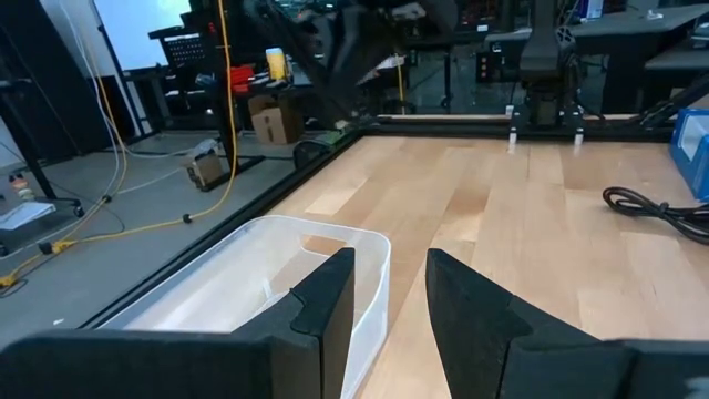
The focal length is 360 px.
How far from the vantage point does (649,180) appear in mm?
475

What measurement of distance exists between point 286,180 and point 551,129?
475 millimetres

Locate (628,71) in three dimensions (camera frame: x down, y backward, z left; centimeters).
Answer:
(-33.5, -91.2, -69.8)

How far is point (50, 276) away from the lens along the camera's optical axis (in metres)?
2.10

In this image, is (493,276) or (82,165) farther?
(82,165)

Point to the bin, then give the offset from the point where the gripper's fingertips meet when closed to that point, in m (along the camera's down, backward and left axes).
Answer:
(277, 261), offset (0.044, -0.268, 0.095)

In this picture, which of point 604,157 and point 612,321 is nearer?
point 612,321

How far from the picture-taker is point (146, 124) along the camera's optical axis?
13.874 ft

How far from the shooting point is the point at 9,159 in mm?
3626

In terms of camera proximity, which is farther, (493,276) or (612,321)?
(493,276)

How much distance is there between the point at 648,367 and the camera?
35 millimetres

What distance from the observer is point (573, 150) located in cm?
59.6

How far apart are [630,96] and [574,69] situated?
482mm

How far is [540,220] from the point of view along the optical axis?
1.381ft

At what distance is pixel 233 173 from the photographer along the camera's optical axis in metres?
2.98

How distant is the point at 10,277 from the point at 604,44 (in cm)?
308.1

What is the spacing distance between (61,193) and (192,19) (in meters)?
2.49

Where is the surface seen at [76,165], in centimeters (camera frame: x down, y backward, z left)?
(-40.8, -403.0, 319.4)
